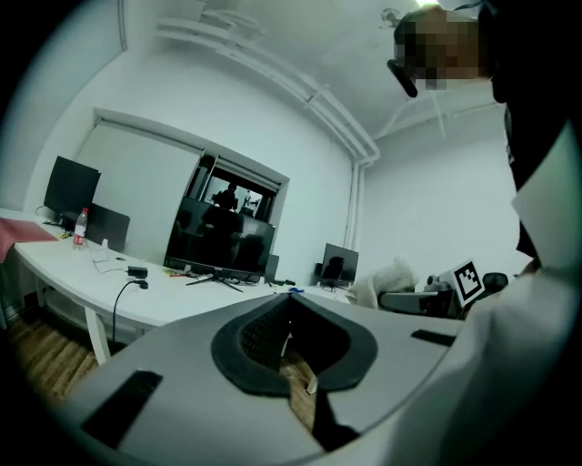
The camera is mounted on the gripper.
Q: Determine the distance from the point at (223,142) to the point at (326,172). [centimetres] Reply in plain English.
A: The direct distance between the point at (223,142) and the point at (326,172) works out to 124.3 centimetres.
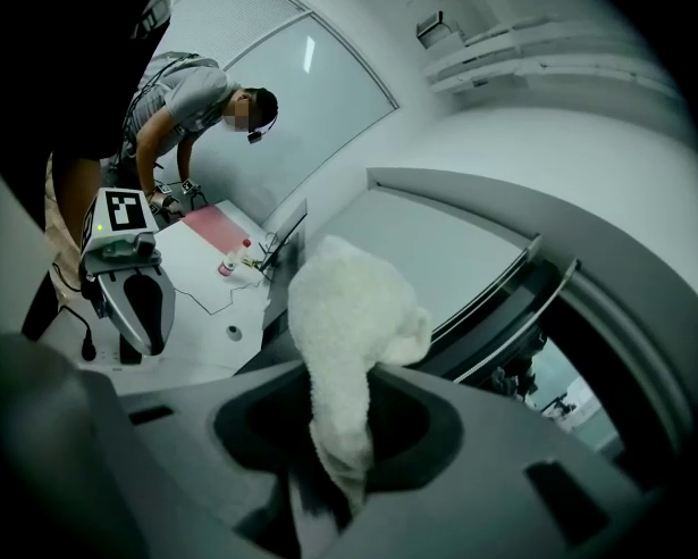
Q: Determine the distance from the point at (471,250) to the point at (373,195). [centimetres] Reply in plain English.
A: The direct distance between the point at (471,250) and the point at (373,195) works out to 94.2 centimetres.
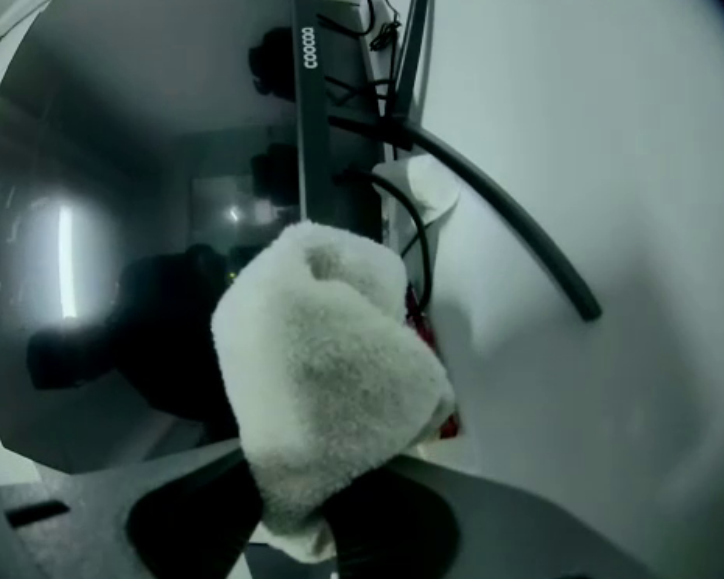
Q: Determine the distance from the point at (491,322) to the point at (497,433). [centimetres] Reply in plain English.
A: The direct distance between the point at (491,322) and the point at (497,433) works out to 7.1 centimetres.
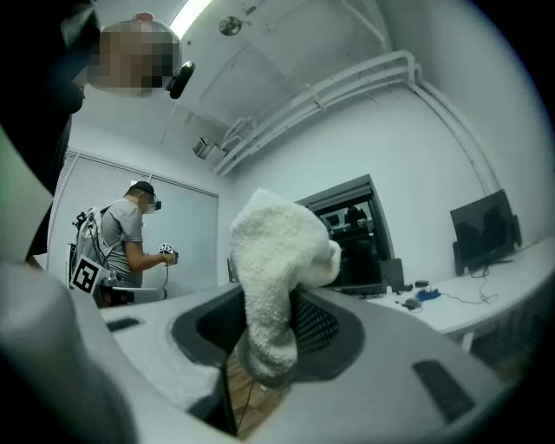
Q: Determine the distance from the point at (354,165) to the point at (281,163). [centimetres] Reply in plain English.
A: The direct distance between the point at (354,165) and the point at (281,163) works out to 98.9 centimetres.
